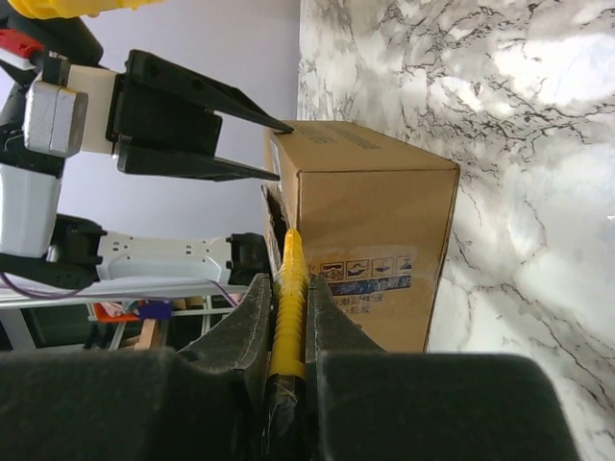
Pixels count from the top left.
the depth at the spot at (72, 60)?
29.4 centimeters

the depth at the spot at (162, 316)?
249.0 centimeters

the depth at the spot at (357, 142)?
27.7 centimeters

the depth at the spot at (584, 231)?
13.5 centimeters

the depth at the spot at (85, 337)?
265.0 centimeters

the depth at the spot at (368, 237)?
21.3 centimeters

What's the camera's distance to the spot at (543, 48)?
15.0 centimeters

